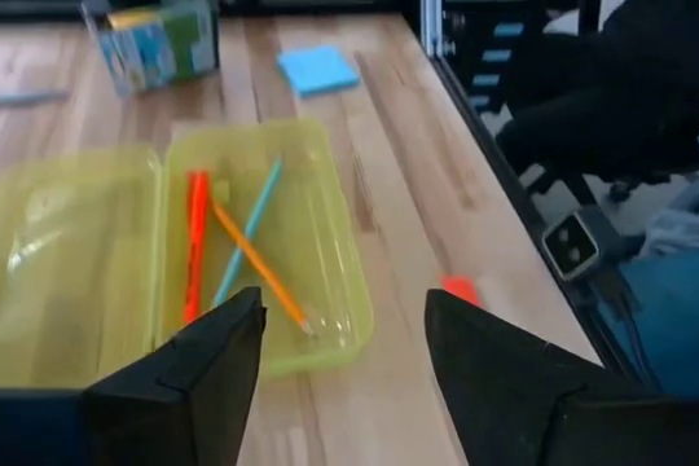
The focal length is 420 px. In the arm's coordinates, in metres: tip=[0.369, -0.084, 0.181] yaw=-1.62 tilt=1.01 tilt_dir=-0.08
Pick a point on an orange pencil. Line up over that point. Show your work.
Orange pencil: at (259, 264)
Spot straight below the gripper: (315, 456)
Offset right in the picture ≈ -0.045 m
Offset up in the picture ≈ 0.131 m
Picture right, in the arm's axes = (cos(yaw), sin(yaw)) = (cos(-1.62), sin(-1.62)) = (-0.049, -0.999)
Picture up, in the arm's axes = (-sin(yaw), cos(yaw)) = (0.999, -0.049)
Move = offset right · picture right + offset up · picture up = -0.045 · (-0.049, -0.999) + 0.131 · (0.999, -0.049) = (0.133, 0.039) m
New position = tip + move = (0.369, -0.084) + (0.133, 0.039) = (0.502, -0.045) m
Distance to move = √(0.133² + 0.039²) = 0.139 m
Lined up already (within 0.02 m)? 0.139 ≥ 0.02, so no
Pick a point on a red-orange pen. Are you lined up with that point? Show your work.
Red-orange pen: at (194, 246)
Spot straight below the gripper: (315, 456)
Offset right in the picture ≈ -0.098 m
Offset up in the picture ≈ 0.148 m
Picture right, in the arm's axes = (cos(yaw), sin(yaw)) = (cos(-1.62), sin(-1.62)) = (-0.049, -0.999)
Picture up, in the arm's axes = (-sin(yaw), cos(yaw)) = (0.999, -0.049)
Move = offset right · picture right + offset up · picture up = -0.098 · (-0.049, -0.999) + 0.148 · (0.999, -0.049) = (0.153, 0.091) m
New position = tip + move = (0.369, -0.084) + (0.153, 0.091) = (0.522, 0.007) m
Distance to move = √(0.153² + 0.091²) = 0.178 m
Lined up (within 0.02 m)? 0.178 ≥ 0.02, so no
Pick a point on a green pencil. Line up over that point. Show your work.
Green pencil: at (260, 202)
Spot straight below the gripper: (315, 456)
Offset right in the picture ≈ -0.050 m
Offset up in the picture ≈ 0.194 m
Picture right, in the arm's axes = (cos(yaw), sin(yaw)) = (cos(-1.62), sin(-1.62)) = (-0.049, -0.999)
Picture up, in the arm's axes = (-sin(yaw), cos(yaw)) = (0.999, -0.049)
Move = offset right · picture right + offset up · picture up = -0.050 · (-0.049, -0.999) + 0.194 · (0.999, -0.049) = (0.196, 0.040) m
New position = tip + move = (0.369, -0.084) + (0.196, 0.040) = (0.565, -0.044) m
Distance to move = √(0.196² + 0.040²) = 0.200 m
Lined up already (within 0.02 m)? 0.200 ≥ 0.02, so no
